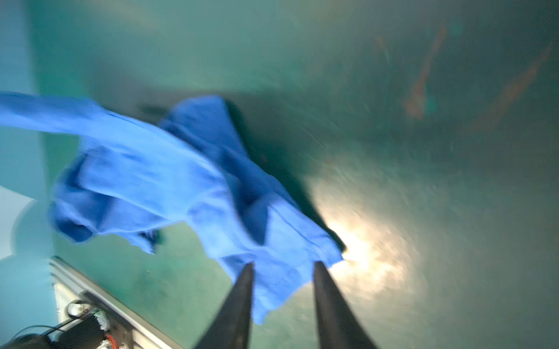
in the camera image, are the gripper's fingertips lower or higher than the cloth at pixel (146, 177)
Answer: Lower.
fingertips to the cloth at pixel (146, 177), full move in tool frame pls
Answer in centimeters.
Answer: left by 14.3, down by 2.0, forward by 12.5
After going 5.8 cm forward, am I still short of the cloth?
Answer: Yes.
